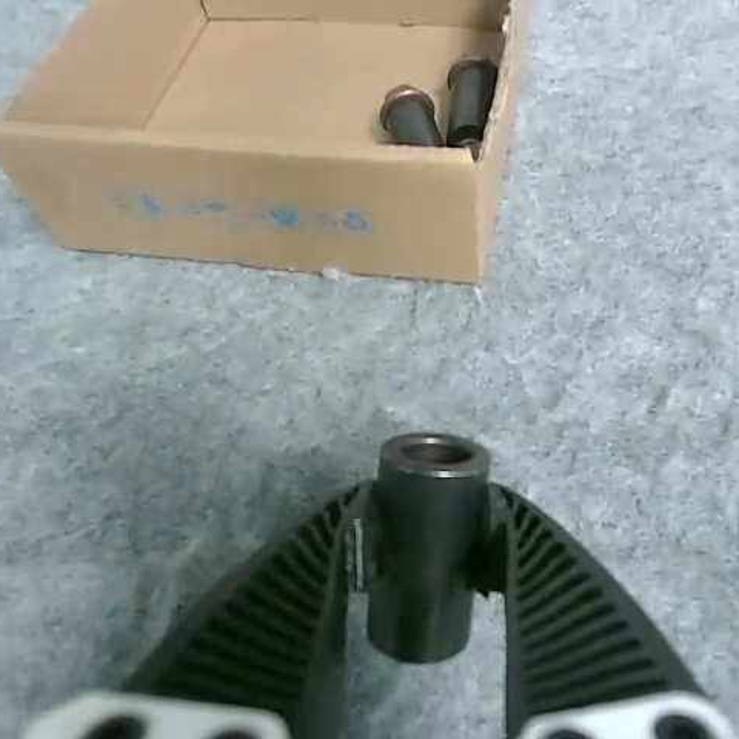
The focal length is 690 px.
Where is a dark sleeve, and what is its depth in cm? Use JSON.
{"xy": [427, 533], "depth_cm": 11.8}
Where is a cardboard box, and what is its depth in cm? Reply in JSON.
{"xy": [248, 214], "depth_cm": 21.5}
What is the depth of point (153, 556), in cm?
18.2
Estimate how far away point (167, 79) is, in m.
0.29
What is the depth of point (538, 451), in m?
0.19
